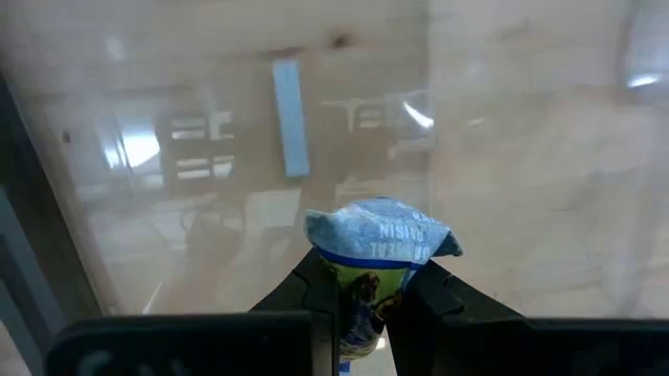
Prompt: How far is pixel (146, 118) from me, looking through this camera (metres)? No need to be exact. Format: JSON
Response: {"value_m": 0.13}

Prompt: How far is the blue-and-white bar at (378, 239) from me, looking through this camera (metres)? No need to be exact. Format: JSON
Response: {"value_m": 0.08}

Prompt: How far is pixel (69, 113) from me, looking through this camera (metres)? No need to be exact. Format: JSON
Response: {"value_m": 0.12}

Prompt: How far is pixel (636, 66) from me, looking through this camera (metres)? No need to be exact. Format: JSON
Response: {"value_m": 0.15}

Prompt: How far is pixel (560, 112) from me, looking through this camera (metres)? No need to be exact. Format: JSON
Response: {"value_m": 0.16}

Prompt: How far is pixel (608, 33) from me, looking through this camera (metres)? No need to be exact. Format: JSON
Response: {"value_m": 0.15}

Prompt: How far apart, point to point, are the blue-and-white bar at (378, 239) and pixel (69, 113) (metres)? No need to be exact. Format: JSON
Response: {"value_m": 0.12}

